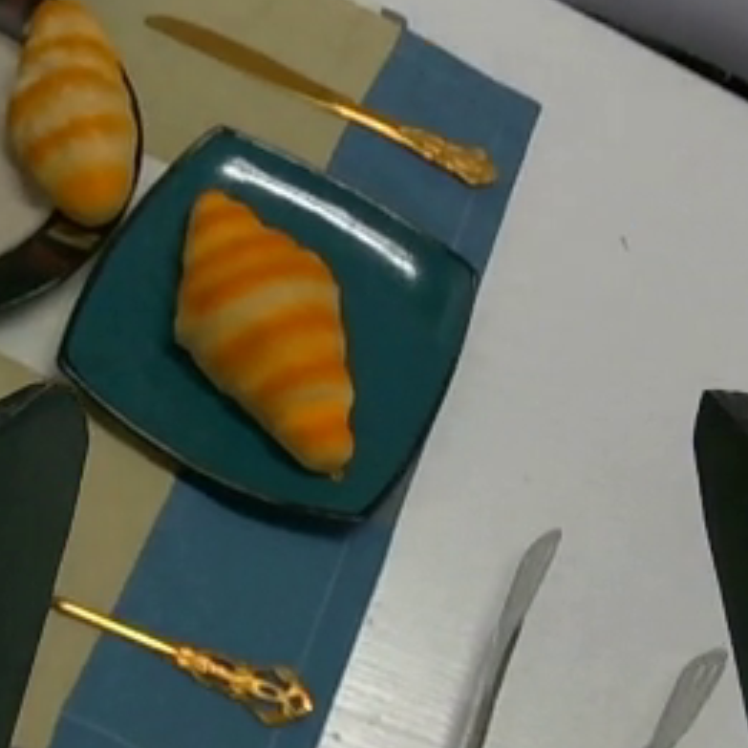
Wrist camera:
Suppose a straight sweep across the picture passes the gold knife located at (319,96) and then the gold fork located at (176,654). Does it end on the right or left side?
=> Left
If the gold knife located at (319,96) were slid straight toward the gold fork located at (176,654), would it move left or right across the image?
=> Left
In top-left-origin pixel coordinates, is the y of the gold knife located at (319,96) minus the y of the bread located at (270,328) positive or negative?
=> Negative
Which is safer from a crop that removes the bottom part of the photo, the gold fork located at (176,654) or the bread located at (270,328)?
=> The bread
